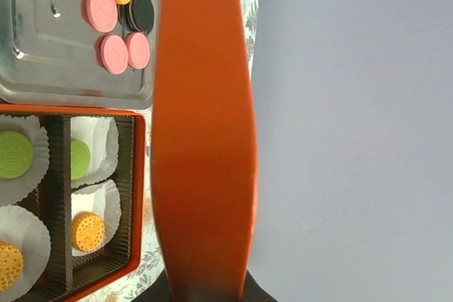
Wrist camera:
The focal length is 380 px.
Question: Pushing the green cookie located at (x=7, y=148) leftward: does that bring it nearer the image centre?
Answer: no

Question: To push the metal tray located at (x=42, y=68) off the farther of the photo's left and right edges, which side of it do I poke, right or left?
Answer: left

